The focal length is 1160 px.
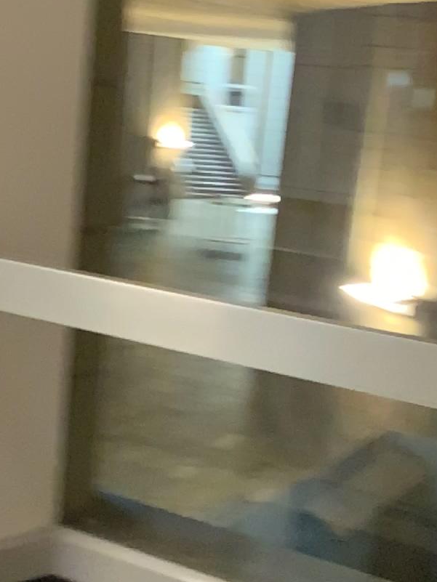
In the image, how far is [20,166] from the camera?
9.62 feet

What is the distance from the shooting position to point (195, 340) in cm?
243

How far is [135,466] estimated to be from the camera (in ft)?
11.6

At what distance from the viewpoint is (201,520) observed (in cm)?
333

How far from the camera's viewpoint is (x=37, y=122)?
2.95m

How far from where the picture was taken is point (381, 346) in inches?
88.6

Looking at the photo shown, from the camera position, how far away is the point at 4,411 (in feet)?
9.99

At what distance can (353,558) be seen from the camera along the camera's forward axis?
10.6ft

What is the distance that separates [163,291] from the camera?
99.5 inches
